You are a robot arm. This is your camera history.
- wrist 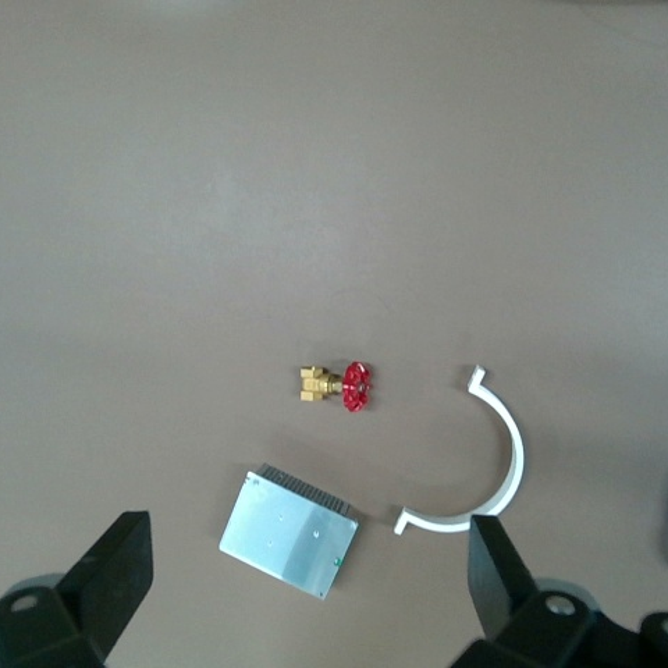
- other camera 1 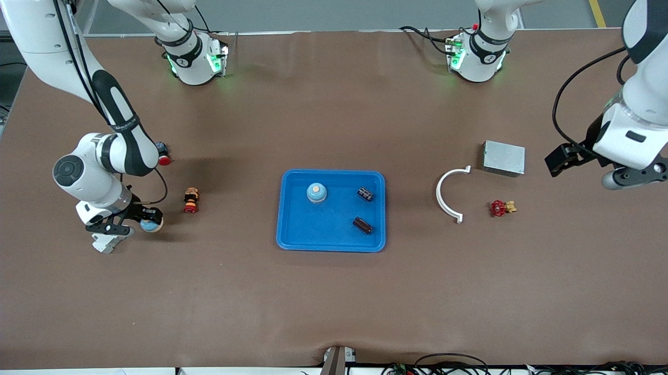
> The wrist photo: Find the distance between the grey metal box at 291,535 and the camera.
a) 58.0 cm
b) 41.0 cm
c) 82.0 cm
a) 58.0 cm
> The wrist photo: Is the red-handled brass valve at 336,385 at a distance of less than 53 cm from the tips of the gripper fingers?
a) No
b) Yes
b) Yes
